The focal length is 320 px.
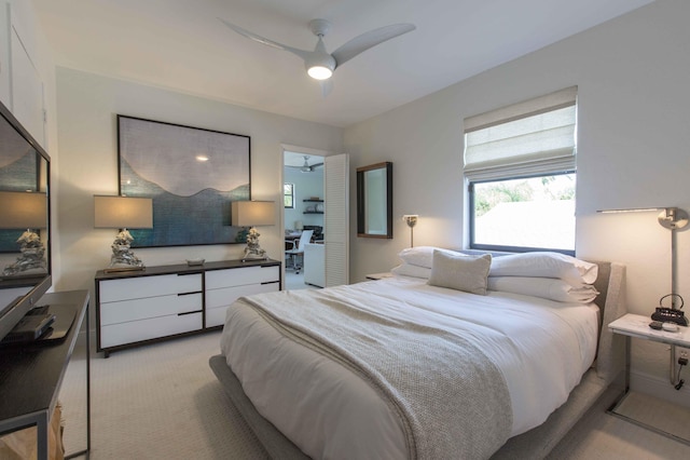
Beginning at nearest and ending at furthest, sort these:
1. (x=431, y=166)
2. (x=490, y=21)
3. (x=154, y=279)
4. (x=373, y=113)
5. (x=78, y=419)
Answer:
(x=78, y=419)
(x=490, y=21)
(x=154, y=279)
(x=431, y=166)
(x=373, y=113)

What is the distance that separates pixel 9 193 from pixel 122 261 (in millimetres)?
2305

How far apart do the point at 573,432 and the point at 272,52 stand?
3495 millimetres

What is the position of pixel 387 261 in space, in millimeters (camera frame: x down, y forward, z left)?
(442, 4379, -592)

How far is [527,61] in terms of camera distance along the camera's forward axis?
2.86 meters

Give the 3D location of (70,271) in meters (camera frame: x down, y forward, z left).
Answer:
(0.41, 3.09, 2.69)

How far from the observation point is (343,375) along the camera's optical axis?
1.24 m

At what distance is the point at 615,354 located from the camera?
2.17m

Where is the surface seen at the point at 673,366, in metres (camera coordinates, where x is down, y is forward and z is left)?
(0.92, 2.13, -2.22)

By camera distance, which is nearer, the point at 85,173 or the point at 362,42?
the point at 362,42

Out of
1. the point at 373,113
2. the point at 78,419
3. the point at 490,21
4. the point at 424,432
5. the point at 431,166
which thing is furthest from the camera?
the point at 373,113

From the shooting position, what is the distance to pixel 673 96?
2125 mm

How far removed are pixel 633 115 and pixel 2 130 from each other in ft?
11.5

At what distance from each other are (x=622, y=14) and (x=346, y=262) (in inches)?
147

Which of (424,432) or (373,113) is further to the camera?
(373,113)

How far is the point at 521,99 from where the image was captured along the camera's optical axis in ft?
9.55

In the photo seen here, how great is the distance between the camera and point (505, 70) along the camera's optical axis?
302 centimetres

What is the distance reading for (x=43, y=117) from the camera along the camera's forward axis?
2.51 m

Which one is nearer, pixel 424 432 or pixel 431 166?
pixel 424 432

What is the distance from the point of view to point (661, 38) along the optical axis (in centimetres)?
216

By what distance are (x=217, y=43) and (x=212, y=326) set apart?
2.76 meters

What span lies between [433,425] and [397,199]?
3348 millimetres

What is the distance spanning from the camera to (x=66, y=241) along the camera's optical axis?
121 inches
